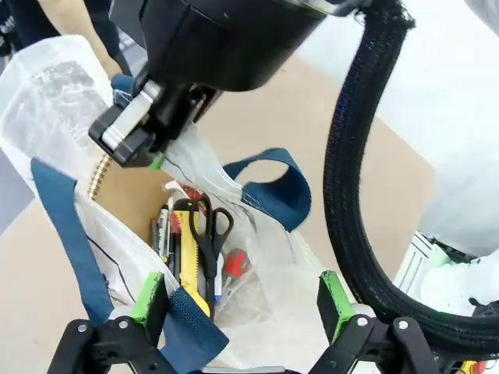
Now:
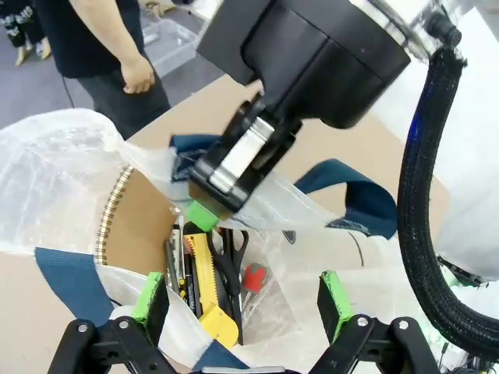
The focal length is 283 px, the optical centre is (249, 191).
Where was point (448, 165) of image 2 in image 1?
[436, 145]
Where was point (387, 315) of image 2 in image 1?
hidden
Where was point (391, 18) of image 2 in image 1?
out of view
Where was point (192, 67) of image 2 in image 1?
hidden
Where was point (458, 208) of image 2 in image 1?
[449, 188]
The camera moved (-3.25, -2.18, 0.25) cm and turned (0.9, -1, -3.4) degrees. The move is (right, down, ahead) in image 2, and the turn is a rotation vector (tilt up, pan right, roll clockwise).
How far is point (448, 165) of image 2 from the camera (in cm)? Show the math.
Same point in image 1: (436, 145)
Lens distortion: too large to triangulate
Depth ≈ 100.0 cm
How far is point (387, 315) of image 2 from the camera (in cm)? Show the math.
Same point in image 1: hidden, so can't triangulate
Depth ≈ 44.0 cm
